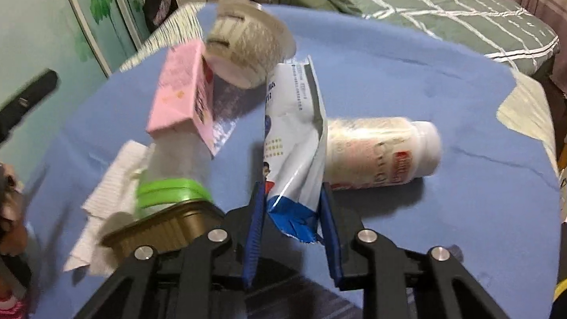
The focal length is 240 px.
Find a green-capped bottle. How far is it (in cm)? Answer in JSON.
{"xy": [175, 175], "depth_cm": 13.3}
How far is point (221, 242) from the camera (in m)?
0.076
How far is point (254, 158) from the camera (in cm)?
19.7
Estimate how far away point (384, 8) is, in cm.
80.1
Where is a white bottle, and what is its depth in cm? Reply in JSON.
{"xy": [381, 151], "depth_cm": 13.7}
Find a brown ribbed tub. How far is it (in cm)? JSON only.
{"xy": [163, 227], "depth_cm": 9.7}
